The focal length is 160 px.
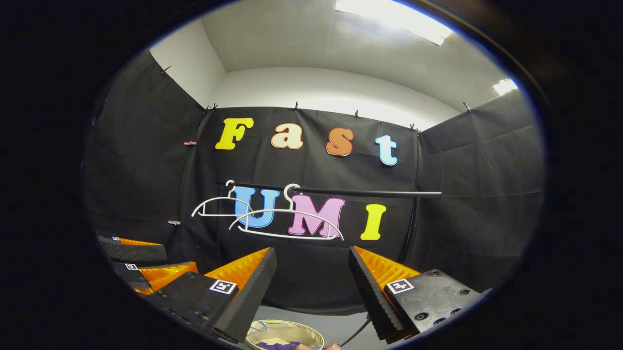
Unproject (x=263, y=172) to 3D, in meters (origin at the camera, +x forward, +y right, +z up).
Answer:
(0.985, -0.323, 0.047)

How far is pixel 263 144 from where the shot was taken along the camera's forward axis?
3.351 feet

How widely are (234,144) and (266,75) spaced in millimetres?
1216

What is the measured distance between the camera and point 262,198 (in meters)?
0.951

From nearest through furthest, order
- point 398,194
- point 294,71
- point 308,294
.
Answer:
point 398,194, point 308,294, point 294,71

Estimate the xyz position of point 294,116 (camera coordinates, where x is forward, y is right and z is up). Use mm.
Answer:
(1087, -136, 534)

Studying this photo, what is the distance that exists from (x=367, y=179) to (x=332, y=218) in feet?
1.245

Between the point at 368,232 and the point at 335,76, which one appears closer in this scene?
the point at 368,232

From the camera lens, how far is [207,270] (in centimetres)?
84.7

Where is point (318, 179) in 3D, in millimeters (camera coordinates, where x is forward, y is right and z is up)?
(994, 34, -4)

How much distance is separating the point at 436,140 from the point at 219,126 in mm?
1735

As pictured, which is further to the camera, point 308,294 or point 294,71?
point 294,71

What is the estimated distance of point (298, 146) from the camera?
3.390 ft

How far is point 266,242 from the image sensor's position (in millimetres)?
949

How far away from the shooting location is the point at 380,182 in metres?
1.017

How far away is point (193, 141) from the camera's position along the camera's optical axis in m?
0.943

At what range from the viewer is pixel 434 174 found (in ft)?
2.910

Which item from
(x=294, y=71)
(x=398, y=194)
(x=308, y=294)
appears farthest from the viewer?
(x=294, y=71)

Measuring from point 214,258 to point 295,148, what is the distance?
1161 millimetres

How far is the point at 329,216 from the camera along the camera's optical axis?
36.63 inches

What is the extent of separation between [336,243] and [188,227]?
1.116 m

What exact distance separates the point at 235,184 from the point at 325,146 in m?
0.659

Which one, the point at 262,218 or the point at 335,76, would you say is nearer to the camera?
the point at 262,218
